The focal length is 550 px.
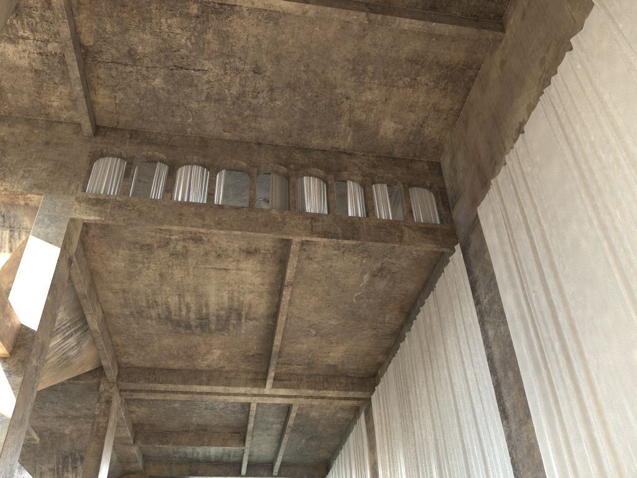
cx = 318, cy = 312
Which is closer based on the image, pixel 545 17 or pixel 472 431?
pixel 545 17

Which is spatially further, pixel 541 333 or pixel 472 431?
pixel 472 431

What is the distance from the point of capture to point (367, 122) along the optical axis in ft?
40.4

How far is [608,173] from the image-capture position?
6940 millimetres

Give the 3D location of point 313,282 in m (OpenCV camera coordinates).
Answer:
(-0.13, -0.75, 13.60)

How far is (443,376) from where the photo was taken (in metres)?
11.8

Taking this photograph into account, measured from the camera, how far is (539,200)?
849cm

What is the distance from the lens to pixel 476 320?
10.4m

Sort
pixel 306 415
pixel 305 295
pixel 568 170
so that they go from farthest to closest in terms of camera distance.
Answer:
pixel 306 415
pixel 305 295
pixel 568 170

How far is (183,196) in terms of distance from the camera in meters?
11.8

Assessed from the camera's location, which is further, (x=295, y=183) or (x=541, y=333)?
(x=295, y=183)

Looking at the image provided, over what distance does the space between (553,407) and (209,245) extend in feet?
25.9

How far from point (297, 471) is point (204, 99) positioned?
18082mm

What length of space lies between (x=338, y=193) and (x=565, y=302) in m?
10.4

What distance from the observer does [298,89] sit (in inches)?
455

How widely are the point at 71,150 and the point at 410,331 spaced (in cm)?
899

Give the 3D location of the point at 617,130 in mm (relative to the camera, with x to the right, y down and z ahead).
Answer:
(3719, -2270, 6802)

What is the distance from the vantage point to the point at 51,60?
35.5ft

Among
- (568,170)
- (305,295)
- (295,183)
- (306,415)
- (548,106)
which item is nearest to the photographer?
(568,170)

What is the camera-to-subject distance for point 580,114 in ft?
24.9

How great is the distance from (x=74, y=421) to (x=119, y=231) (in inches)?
390

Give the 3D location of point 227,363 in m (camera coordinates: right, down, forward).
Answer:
(-2.82, 1.56, 16.95)

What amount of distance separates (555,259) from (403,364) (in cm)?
710
